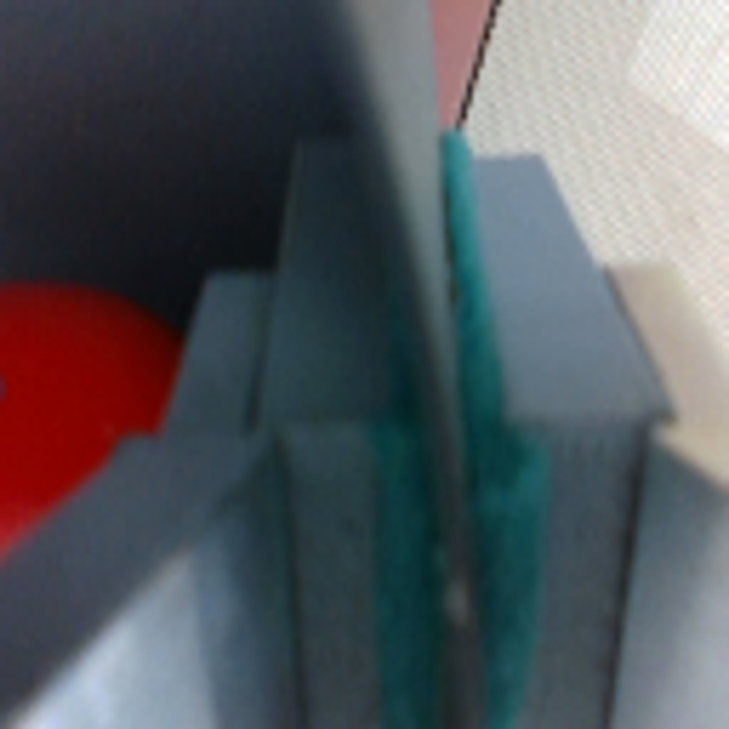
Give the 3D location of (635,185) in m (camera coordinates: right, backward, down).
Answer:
(0.081, -0.208, -0.041)

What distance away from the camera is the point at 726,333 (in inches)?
8.76

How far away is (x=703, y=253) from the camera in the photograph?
21.5 cm

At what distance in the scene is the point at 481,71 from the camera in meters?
0.192

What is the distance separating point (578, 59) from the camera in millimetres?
196

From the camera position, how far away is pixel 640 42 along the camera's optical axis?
0.196 metres

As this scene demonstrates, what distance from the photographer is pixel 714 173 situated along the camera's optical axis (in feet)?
0.684

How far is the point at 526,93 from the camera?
7.75 inches

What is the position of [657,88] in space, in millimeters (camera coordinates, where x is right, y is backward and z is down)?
(84, -200, -61)

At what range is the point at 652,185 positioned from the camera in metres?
0.208

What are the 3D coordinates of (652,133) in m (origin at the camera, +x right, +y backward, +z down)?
(0.084, -0.204, -0.052)

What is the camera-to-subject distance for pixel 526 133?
0.657 ft
